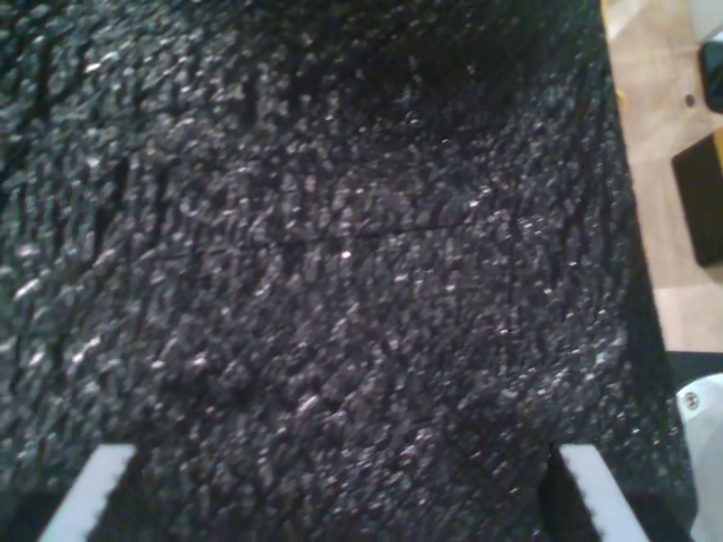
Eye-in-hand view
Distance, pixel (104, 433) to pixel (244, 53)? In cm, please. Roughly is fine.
14 cm
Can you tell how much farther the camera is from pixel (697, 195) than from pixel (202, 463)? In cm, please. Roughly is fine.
17 cm
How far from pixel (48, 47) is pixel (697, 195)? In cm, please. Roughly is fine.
32 cm
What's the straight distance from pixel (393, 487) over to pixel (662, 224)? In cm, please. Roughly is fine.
24 cm
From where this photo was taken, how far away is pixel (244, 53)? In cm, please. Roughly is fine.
25 cm
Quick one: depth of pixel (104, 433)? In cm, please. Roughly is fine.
21 cm
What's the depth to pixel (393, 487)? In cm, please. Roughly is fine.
22 cm
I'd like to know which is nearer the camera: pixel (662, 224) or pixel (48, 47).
pixel (48, 47)
